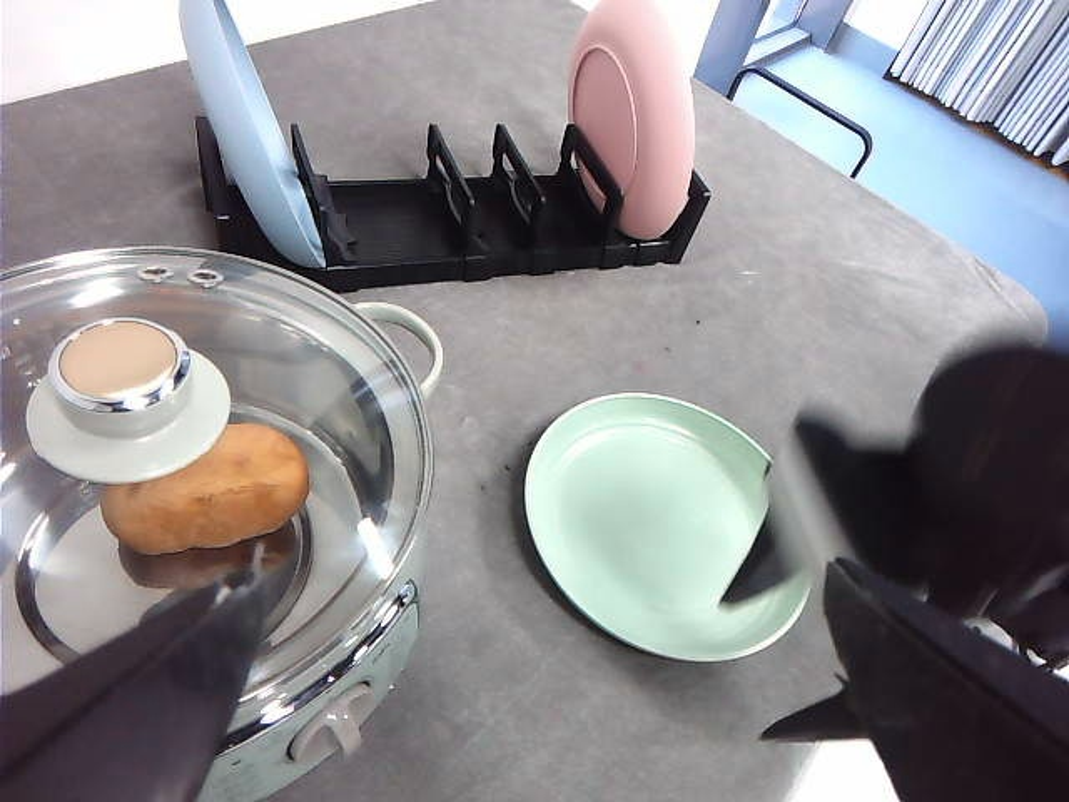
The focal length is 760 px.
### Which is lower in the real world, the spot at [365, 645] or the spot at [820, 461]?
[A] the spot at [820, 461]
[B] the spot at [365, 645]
[B]

